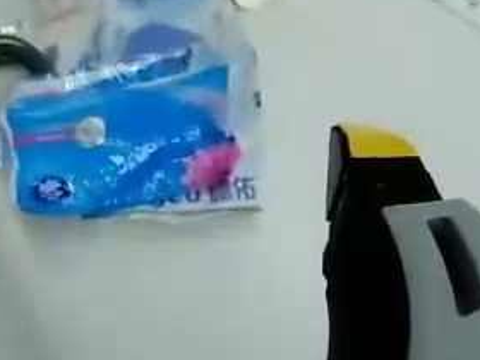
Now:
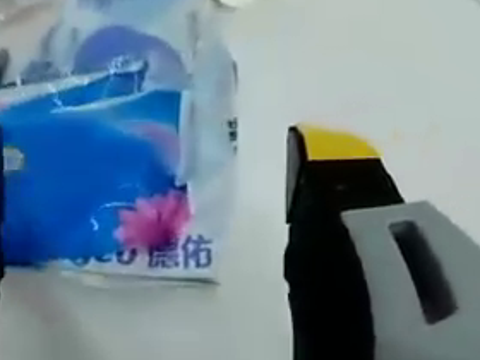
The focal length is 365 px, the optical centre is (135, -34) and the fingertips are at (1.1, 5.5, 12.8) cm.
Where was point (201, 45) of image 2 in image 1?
[227, 37]
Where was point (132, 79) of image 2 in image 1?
[175, 63]
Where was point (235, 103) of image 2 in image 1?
[257, 79]
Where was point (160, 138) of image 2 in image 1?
[212, 102]
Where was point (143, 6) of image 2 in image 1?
[173, 7]
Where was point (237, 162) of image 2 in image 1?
[263, 123]
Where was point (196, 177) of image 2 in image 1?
[239, 131]
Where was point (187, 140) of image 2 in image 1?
[232, 103]
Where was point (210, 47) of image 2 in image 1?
[235, 38]
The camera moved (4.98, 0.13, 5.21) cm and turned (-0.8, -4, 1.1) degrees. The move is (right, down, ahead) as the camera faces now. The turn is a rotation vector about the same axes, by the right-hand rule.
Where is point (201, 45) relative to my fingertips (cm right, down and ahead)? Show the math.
Same point in image 1: (227, 37)
Lens distortion: small
Corrected for the turn = (227, 37) rotated by (0.8, 4, -1.1) degrees = (256, 31)
Disparity in x = 256 - 201 = 55 px
Pixels from centre = 256 - 135 = 121 px
Depth = (focal length * move right - pixels from centre * move ahead) / disparity = (365 * 4.98 - 121 * 5.21) / 55 = (1817.7 - 630.41) / 55 = 1187.29 / 55 = 21.6 cm
Right of the camera ~ 4.0 cm
Down from the camera ~ 4.8 cm
Offset = (right, down, depth) - fingertips = (4.0, 4.8, 21.6) - (1.1, 5.5, 12.8) = (2.9, -0.7, 8.8) cm
Would closing now pinch that exact spot? no
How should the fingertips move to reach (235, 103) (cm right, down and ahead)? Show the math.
Same point in image 1: (257, 79)
Lens distortion: too large to triangulate
Depth ~ 17.7 cm
Right of the camera ~ 5.2 cm
Down from the camera ~ 7.2 cm
Offset = (right, down, depth) - fingertips = (5.2, 7.2, 17.7) - (1.1, 5.5, 12.8) = (4.1, 1.7, 4.9) cm
Would closing now pinch that exact spot? no
